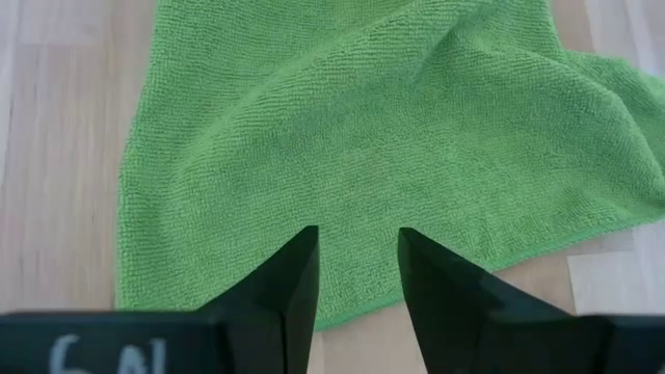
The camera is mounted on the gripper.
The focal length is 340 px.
Does the TCP fall short of the green towel at (x=395, y=135) after 4.3 centimetres along its heading? (Y/N) Y
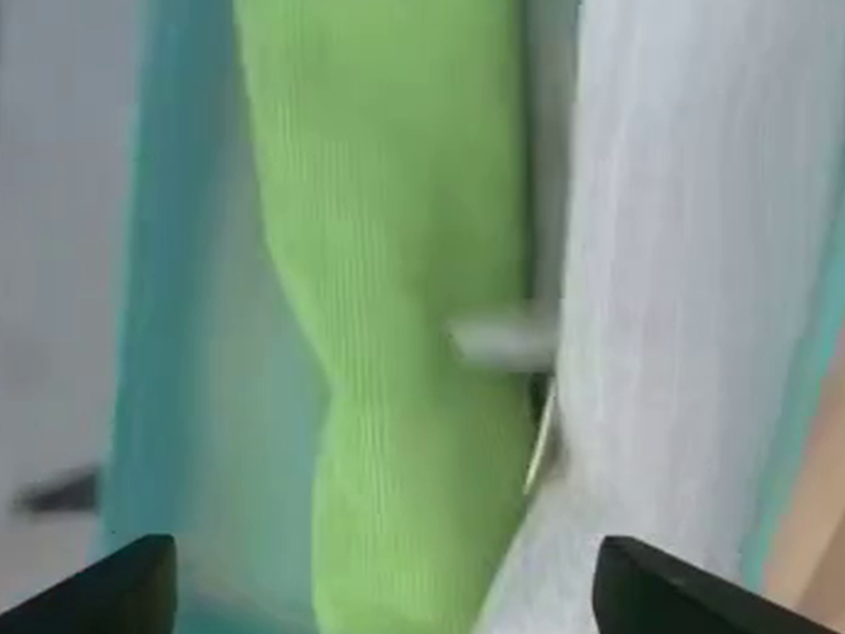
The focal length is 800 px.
Does the TCP fall short of the green towel at (x=383, y=304) after 5 centimetres along its heading? (Y/N) Y
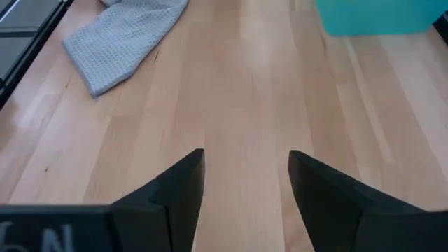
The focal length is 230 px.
Does the TCP fall short of the grey towel at (x=123, y=38) after 68 centimetres along its heading? (Y/N) N
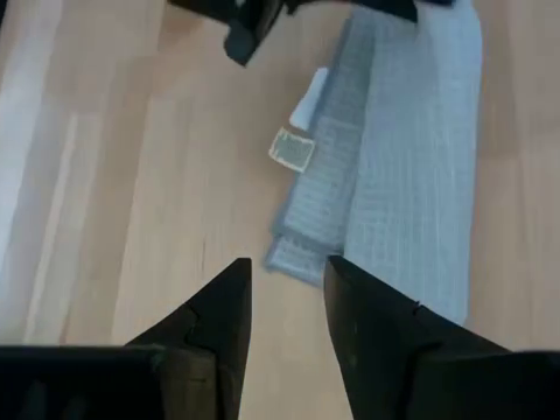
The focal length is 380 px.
Does the TCP fall short of the small sewn tag at (x=294, y=148) after 10 centimetres along its heading? (Y/N) Y
